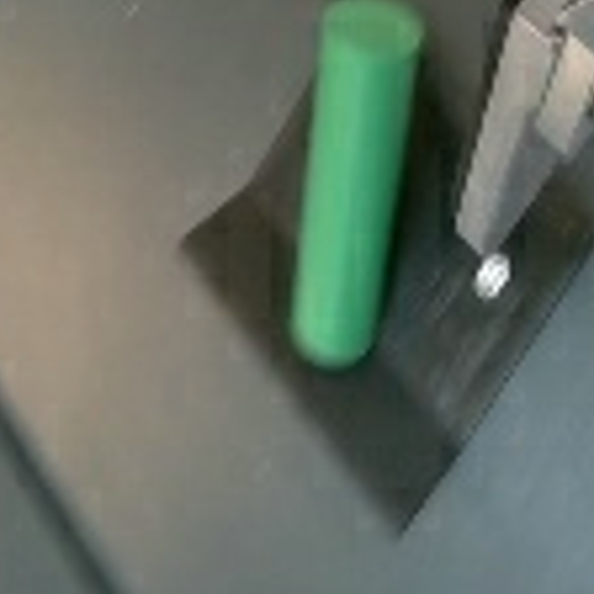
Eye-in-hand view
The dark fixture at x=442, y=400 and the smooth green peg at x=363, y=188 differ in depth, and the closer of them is the smooth green peg.
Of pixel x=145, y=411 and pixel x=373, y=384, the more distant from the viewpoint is pixel x=145, y=411.
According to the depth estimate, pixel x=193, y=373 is 37.3 centimeters from the camera.
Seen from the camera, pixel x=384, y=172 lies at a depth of 27.8 centimeters.
